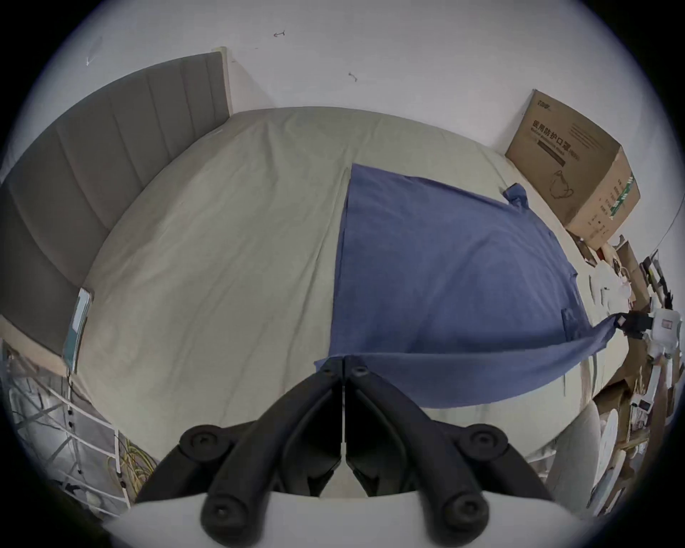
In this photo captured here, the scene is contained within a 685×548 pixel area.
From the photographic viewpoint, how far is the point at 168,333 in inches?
7.21

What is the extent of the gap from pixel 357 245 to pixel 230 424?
0.265m

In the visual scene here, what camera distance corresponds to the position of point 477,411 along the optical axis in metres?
0.165

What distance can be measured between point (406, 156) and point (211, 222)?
0.476 m

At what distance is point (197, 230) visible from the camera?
268 millimetres

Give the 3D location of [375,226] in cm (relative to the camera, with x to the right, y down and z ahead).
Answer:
(4.9, -7.3, 29.5)

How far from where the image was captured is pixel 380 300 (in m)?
0.233

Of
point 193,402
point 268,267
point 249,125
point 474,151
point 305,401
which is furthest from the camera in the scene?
point 474,151

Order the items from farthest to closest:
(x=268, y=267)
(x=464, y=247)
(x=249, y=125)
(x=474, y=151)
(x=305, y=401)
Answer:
(x=474, y=151) > (x=249, y=125) > (x=464, y=247) > (x=268, y=267) > (x=305, y=401)

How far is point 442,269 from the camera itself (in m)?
0.265

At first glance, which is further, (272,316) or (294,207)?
(294,207)

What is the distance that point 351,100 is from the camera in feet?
2.274

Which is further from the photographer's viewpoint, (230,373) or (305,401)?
(230,373)

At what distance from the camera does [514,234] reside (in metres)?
0.342

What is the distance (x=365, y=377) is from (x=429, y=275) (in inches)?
8.34

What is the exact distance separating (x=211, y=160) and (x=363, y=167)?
386 mm

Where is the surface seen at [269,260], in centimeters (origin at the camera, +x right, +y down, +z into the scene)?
(-9.4, -1.9, 25.1)

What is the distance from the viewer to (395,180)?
367mm

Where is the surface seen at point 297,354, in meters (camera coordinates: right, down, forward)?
(-0.046, 0.082, 0.196)

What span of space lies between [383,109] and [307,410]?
41.95 inches

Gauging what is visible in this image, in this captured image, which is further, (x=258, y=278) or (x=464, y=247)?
(x=464, y=247)

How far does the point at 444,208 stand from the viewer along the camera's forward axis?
0.344 meters

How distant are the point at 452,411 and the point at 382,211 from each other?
29.8cm
